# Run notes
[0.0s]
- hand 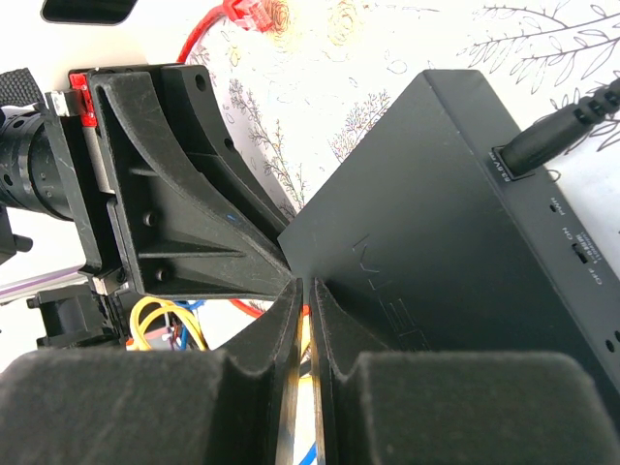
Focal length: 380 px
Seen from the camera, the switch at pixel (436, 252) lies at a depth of 101 millimetres.
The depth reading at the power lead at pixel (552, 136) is 81 millimetres.
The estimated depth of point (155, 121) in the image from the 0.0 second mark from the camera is 151 millimetres.
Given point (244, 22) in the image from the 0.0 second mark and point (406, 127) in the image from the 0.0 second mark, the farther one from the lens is point (244, 22) in the image from the 0.0 second mark.
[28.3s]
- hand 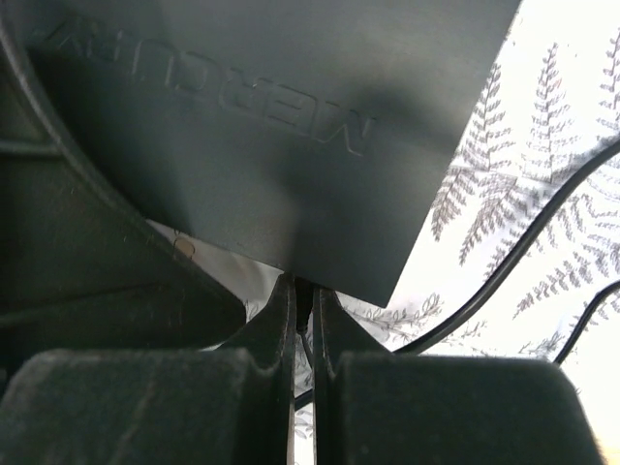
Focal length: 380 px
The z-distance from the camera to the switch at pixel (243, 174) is 111 millimetres.
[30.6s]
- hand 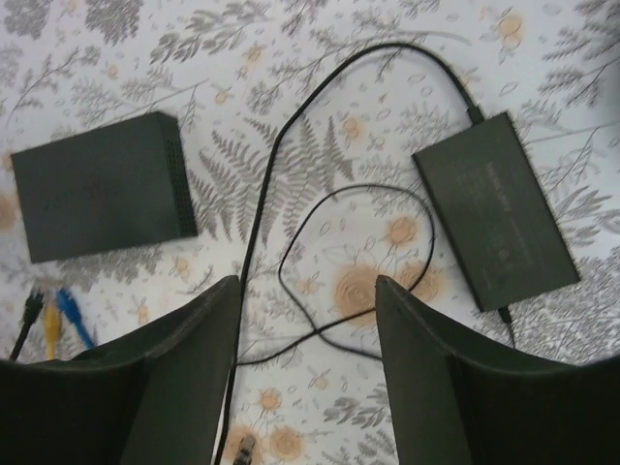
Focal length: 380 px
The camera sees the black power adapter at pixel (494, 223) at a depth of 218 millimetres.
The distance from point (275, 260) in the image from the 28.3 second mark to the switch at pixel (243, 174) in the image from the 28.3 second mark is 29 millimetres.
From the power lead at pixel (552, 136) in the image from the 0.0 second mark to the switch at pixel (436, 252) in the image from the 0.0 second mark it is 38 millimetres.
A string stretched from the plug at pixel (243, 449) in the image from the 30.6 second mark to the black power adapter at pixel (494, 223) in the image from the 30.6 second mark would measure 268 millimetres.
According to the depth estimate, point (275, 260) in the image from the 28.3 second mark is 123 millimetres from the camera.
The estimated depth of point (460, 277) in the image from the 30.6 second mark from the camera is 260 millimetres.
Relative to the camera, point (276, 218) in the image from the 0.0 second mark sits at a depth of 183 millimetres.
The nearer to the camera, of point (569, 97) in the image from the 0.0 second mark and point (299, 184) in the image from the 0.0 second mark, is point (569, 97) in the image from the 0.0 second mark.
